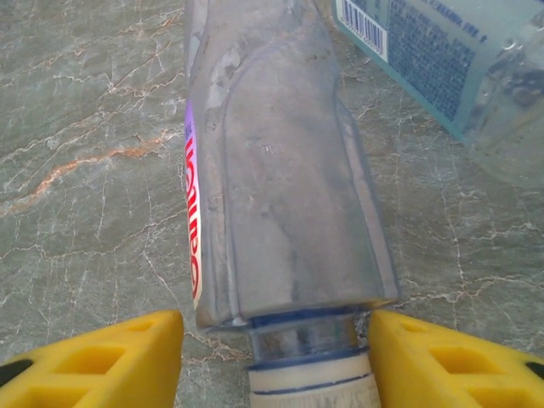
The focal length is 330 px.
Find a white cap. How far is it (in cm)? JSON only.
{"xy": [342, 382], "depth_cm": 7.2}
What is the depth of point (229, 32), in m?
0.098
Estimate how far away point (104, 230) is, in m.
0.160
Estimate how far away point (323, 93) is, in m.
0.088
